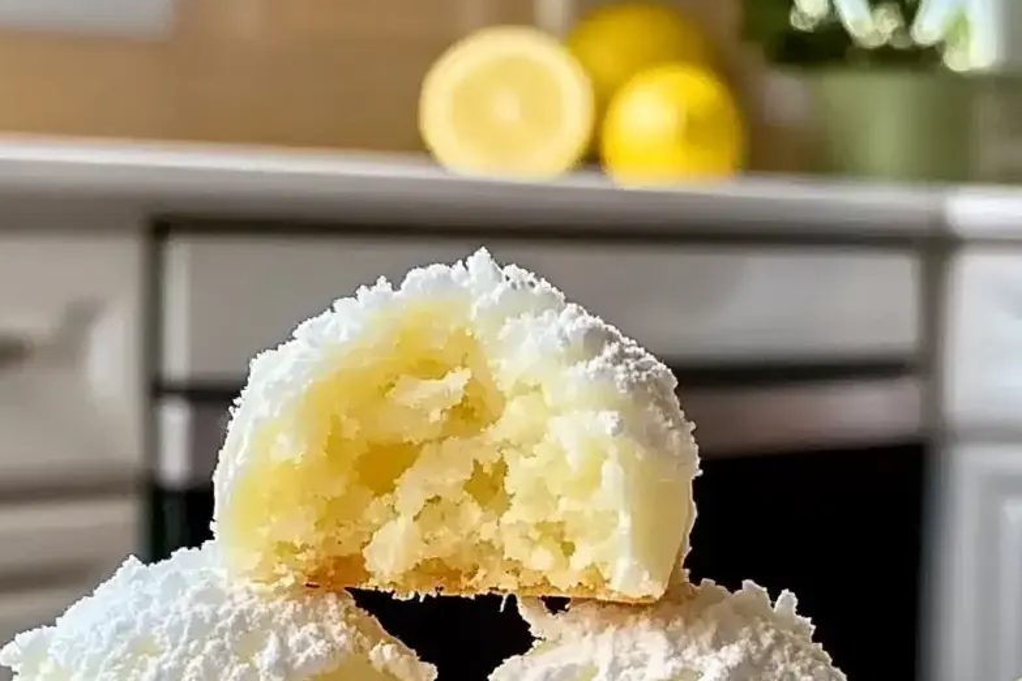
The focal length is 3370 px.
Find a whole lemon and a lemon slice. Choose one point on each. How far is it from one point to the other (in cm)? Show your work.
Whole lemon: pixel (634, 45), depth ≈ 125.6 cm
Lemon slice: pixel (508, 105), depth ≈ 120.0 cm
Gap in the image plane ≈ 6.0 cm
Depth gap = 125.6 - 120.0 = 5.6 cm
Straight-line distance = sqrt(gap in the image plane^2 + depth gap^2) = sqrt(6.0^2 + 5.6^2) = 8.2 cm
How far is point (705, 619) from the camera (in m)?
0.58
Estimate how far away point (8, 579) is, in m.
0.97
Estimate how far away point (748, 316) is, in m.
1.12
